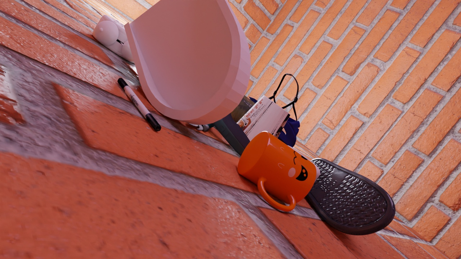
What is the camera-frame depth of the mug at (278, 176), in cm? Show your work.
Edges: (243, 150), (307, 194)
True size parallel to the image plane ≈ 11.8 cm
Apparent size = sqrt((307 - 243)^2 + (194 - 150)^2) = 78 px
Focal length ≈ 330 px
Distance from the camera = focal length * true size / apparent size = 330 * 11.8 / 78 = 49.9 cm
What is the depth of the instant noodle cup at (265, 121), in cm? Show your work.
Edges: (281, 107), (249, 140)
True size parallel to the image plane ≈ 12.0 cm
Apparent size = sqrt((281 - 249)^2 + (140 - 107)^2) = 46 px
Distance from the camera = focal length * true size / apparent size = 330 * 12.0 / 46 = 86.1 cm
